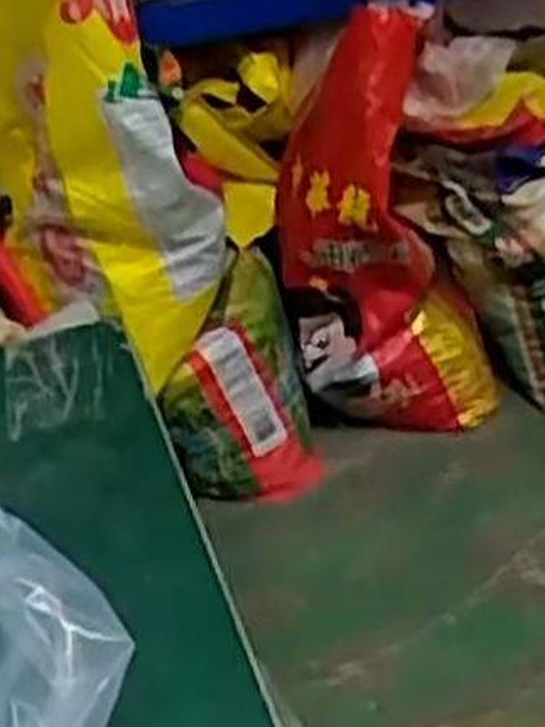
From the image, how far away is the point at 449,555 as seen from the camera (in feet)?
5.185

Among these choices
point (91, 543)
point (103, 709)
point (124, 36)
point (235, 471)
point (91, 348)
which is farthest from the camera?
point (235, 471)

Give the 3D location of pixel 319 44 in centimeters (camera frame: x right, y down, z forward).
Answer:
(6.7, -44.0, 174.7)

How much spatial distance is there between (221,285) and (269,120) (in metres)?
0.292

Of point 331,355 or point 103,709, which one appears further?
point 331,355

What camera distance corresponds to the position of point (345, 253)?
5.276 ft

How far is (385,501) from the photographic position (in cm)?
166.1

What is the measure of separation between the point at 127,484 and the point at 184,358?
3.262ft

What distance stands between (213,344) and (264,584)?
1.007ft

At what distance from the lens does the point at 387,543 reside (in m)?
1.600

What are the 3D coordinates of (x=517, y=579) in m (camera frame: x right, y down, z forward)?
(0.285, 0.252, 1.432)

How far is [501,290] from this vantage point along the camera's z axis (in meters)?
1.723

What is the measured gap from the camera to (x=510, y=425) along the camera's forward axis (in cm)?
172.6

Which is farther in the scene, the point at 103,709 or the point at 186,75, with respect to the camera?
the point at 186,75

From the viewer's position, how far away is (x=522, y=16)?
1777 millimetres

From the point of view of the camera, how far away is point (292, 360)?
1.705 m

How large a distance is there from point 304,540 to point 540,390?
1.385 ft

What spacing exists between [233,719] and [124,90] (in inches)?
42.89

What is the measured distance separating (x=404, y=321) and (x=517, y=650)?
53.7 cm

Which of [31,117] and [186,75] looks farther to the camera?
[186,75]

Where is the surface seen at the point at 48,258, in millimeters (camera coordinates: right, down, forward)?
(-265, -123, 1516)

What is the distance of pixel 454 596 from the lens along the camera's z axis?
1.548 metres

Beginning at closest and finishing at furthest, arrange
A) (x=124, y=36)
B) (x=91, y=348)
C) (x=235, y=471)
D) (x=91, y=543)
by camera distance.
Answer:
(x=91, y=543), (x=91, y=348), (x=124, y=36), (x=235, y=471)
